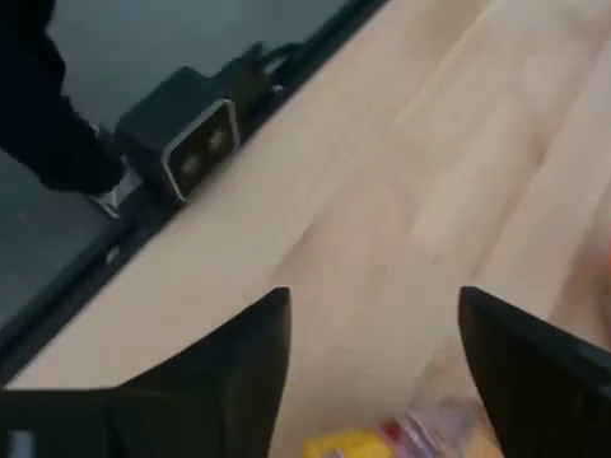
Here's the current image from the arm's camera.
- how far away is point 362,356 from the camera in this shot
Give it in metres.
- approximately 0.199 m
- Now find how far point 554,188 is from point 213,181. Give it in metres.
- approximately 0.209 m
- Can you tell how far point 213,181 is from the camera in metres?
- approximately 0.220 m
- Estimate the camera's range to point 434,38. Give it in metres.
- approximately 0.279 m
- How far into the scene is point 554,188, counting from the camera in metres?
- approximately 0.250 m
